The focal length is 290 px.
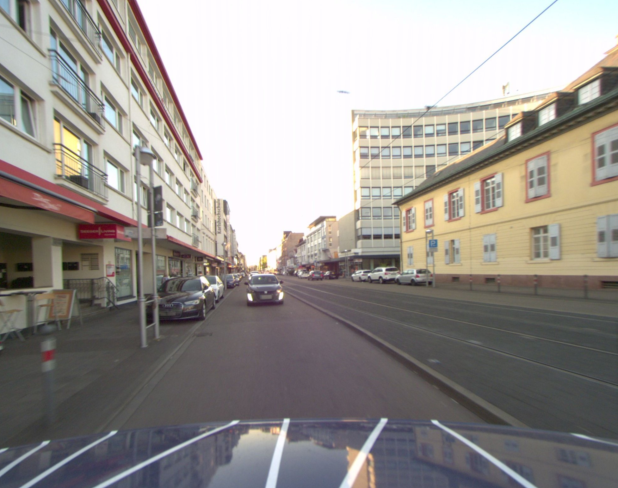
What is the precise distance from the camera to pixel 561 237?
56.5 ft

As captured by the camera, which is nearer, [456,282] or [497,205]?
[497,205]

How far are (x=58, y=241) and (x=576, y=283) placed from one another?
76.8 ft

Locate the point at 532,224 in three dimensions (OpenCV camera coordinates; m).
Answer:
(13.57, -1.05, 18.99)

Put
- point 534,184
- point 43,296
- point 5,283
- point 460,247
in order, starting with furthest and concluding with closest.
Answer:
point 460,247, point 534,184, point 5,283, point 43,296

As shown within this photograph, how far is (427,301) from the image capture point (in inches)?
509

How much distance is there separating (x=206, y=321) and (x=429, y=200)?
25733mm

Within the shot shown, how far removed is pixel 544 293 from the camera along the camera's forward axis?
15.5 m

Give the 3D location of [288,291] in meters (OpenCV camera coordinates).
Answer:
(-1.64, 3.73, 22.04)

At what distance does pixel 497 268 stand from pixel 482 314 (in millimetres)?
14063

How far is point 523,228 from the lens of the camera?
19508 millimetres

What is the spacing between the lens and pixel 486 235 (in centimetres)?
2233

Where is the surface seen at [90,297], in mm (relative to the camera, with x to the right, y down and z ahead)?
(-8614, 2104, 10537)

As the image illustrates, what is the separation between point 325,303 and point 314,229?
64.6 meters

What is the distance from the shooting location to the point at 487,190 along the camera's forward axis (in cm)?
2294

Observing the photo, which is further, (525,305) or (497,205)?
(497,205)

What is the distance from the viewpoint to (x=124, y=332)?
7.59 meters

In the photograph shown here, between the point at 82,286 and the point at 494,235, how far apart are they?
972 inches

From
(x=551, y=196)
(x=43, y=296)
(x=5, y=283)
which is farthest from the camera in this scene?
(x=551, y=196)

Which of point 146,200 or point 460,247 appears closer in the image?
point 146,200

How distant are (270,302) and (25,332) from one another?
315 inches

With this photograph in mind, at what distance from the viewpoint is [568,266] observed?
663 inches

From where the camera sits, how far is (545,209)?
18261 mm
